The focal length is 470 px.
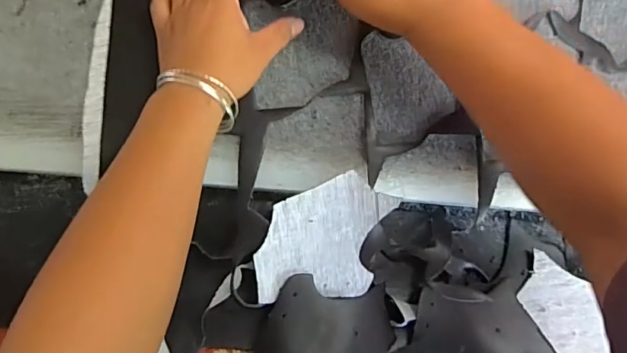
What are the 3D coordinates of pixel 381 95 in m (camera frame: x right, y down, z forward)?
(0.061, -0.072, 0.422)

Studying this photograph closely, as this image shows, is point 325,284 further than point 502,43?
Yes

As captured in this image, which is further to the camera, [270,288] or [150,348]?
[270,288]

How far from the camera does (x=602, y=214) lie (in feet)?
0.989

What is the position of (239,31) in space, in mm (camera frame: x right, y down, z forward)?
(-58, -113, 361)

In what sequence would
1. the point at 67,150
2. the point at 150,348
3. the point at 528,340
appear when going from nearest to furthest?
the point at 150,348 → the point at 67,150 → the point at 528,340

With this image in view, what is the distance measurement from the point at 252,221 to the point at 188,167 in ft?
0.296

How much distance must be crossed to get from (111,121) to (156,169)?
102 mm

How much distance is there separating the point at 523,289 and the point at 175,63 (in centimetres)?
36.5

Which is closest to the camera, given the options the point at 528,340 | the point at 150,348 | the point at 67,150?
the point at 150,348

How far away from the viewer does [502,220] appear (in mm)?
459

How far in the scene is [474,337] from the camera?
0.421 m

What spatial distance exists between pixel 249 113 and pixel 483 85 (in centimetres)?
19.0

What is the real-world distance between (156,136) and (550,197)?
0.275 metres

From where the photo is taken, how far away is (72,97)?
38.8cm

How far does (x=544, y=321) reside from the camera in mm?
434

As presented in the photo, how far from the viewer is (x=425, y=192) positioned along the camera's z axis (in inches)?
16.46

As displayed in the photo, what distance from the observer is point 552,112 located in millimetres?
314

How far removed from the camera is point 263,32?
375 millimetres

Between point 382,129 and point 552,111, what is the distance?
14.1cm

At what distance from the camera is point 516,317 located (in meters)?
0.434

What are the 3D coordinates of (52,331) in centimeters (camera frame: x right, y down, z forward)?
(-14.7, 8.7, 26.0)
